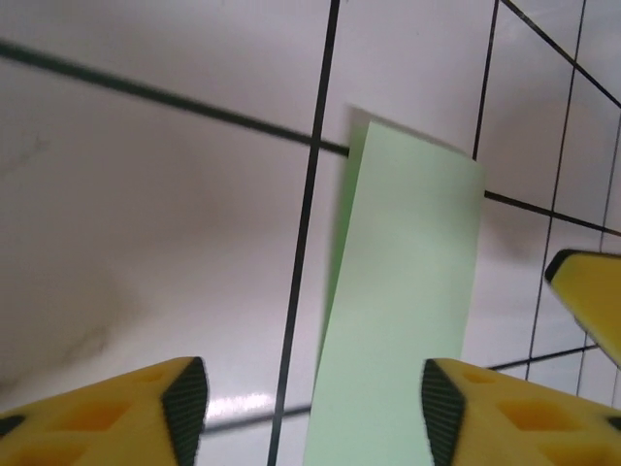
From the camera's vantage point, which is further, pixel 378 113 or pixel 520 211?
pixel 520 211

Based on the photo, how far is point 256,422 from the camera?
135 millimetres

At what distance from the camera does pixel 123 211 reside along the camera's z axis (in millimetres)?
103

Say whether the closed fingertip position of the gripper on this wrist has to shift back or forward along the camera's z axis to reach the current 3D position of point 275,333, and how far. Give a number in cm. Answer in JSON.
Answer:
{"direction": "forward", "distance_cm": 4.2}

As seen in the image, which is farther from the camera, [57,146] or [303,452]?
[303,452]

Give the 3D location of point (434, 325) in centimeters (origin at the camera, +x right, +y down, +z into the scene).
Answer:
(6.2, 4.5, 19.0)

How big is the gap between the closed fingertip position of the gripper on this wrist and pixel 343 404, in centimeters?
7.5

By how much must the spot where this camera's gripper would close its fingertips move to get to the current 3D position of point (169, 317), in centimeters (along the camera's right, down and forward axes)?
(-4.3, -1.0, 1.9)

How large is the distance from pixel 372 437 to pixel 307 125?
5.40 inches

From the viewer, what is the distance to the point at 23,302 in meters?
0.092

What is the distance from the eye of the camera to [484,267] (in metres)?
0.212

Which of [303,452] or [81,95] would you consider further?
[303,452]

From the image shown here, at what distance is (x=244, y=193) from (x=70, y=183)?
0.048 meters

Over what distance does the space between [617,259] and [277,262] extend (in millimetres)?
111

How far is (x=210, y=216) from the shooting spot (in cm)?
11.7

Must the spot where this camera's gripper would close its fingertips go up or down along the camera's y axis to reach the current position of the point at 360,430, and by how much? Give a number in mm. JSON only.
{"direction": "down", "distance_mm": 51}

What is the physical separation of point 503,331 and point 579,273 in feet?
0.375

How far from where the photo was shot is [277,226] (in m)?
0.131

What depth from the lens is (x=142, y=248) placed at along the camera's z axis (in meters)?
0.107

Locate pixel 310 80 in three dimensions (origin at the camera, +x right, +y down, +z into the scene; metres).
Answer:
(0.001, -0.054, 0.133)

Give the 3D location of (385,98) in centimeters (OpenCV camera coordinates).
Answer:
(3.1, -5.5, 15.5)

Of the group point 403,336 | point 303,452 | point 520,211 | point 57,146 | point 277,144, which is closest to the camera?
point 57,146

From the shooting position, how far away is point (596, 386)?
0.344 m

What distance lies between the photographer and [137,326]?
108mm

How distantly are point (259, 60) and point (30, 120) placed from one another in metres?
0.066

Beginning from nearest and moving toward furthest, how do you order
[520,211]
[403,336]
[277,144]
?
[277,144] < [403,336] < [520,211]

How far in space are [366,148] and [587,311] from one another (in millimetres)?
95
